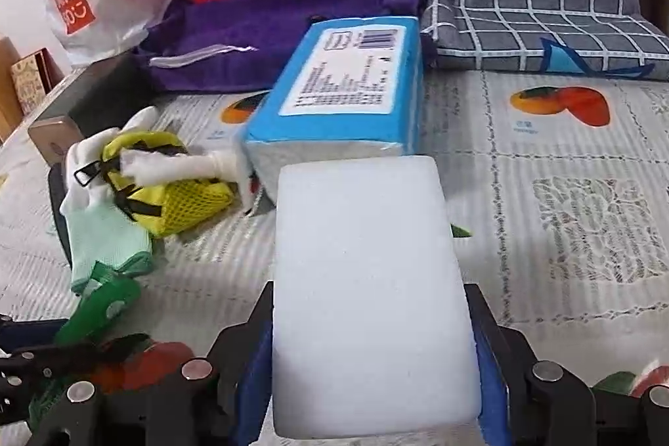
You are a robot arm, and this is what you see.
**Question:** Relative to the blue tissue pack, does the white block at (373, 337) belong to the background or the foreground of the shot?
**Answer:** The foreground

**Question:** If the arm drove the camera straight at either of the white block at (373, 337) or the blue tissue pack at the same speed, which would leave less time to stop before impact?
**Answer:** The white block

